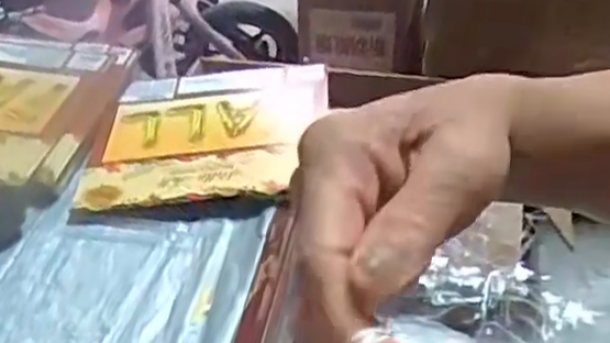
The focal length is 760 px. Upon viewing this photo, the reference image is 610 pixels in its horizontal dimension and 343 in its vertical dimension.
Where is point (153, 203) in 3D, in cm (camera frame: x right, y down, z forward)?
(-11.1, 2.4, 55.4)

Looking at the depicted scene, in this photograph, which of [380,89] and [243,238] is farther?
[380,89]

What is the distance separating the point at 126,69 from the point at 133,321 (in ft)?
0.805

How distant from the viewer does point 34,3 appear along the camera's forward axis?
1230 millimetres

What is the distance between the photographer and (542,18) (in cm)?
135.5

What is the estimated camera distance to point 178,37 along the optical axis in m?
1.699

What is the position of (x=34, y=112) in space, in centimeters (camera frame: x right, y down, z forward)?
(-22.0, -4.8, 61.6)

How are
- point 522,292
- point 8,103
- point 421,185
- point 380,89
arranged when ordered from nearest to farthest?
point 421,185 → point 8,103 → point 522,292 → point 380,89

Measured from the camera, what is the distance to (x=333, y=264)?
242 millimetres

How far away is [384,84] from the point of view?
1.447 m

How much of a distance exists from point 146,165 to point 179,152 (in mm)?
29

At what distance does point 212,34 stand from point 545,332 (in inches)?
40.66

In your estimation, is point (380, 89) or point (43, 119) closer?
point (43, 119)

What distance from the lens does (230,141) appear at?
0.603m

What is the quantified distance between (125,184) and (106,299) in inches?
3.87

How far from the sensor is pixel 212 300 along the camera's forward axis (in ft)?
1.630

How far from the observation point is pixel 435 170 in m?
0.254

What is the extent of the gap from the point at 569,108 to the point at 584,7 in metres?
1.013

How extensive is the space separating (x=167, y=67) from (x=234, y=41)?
0.198 meters

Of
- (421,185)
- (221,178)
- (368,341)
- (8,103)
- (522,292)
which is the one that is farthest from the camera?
(522,292)

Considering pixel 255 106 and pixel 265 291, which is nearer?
pixel 265 291

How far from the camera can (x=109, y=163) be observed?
1.952ft

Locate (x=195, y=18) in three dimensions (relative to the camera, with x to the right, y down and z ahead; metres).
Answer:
(-0.255, -0.355, 1.749)
